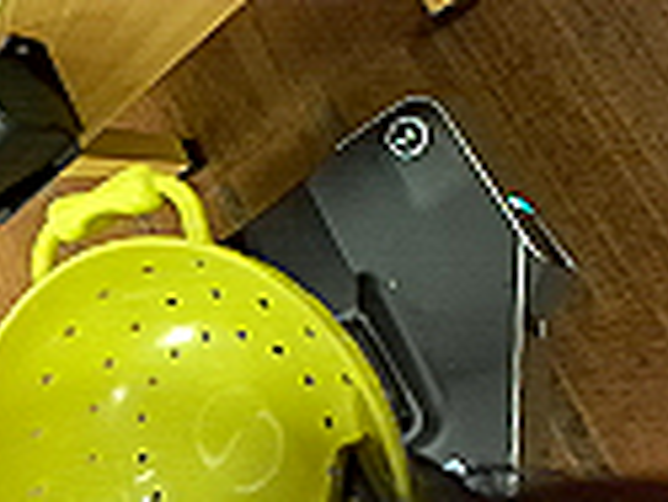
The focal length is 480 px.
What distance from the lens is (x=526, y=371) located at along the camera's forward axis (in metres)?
0.628

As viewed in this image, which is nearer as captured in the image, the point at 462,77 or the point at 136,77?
the point at 136,77

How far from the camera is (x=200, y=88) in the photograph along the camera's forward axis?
116.2 cm

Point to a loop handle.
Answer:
(109, 210)

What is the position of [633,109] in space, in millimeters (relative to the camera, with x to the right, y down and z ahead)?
(473, -225, 796)

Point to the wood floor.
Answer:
(643, 200)

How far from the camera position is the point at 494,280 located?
615 mm

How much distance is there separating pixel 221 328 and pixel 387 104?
881mm

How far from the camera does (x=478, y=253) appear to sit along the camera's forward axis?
0.623 metres

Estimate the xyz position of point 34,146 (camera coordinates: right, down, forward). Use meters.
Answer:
(-0.191, -0.067, 0.296)

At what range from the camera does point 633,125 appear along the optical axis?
2.620ft

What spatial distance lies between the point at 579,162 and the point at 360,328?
476 mm

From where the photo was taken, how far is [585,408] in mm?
885

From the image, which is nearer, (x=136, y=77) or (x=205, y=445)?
(x=205, y=445)

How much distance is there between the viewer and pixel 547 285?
0.629m

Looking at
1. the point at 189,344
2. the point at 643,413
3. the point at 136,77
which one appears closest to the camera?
the point at 189,344

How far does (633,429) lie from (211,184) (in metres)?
0.998

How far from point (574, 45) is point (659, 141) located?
8.06 inches

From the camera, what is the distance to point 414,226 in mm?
663
